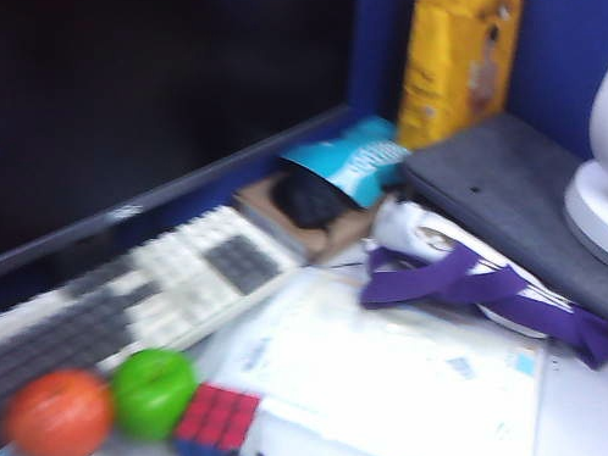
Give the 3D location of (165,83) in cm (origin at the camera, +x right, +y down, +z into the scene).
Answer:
(-11.2, -11.7, 45.1)

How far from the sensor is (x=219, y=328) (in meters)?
0.60

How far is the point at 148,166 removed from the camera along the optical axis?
47.9cm

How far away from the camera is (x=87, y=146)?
428mm

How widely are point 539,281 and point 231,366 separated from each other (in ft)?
1.15

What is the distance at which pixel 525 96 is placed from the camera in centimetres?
85.8

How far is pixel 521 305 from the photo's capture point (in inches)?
23.28

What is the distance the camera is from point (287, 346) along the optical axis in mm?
582

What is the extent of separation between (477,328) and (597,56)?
0.43 meters

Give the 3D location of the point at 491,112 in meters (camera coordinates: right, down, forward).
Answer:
(0.287, -0.177, 0.858)

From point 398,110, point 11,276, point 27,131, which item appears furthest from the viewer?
point 398,110

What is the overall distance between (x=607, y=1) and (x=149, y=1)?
0.61 meters

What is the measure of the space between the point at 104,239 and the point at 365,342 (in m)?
0.30

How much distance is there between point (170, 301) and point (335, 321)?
0.590 ft

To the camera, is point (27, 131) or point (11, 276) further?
point (11, 276)

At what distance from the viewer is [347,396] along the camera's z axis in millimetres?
532

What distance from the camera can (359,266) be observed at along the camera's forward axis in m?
0.70

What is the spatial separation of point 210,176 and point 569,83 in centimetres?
55.8

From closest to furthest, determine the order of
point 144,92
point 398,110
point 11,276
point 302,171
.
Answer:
point 144,92 → point 11,276 → point 302,171 → point 398,110

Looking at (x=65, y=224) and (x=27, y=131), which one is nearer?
(x=27, y=131)

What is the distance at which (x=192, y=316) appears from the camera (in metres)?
0.57

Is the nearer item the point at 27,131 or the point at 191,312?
the point at 27,131

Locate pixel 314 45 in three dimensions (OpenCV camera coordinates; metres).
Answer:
(0.010, -0.184, 0.562)
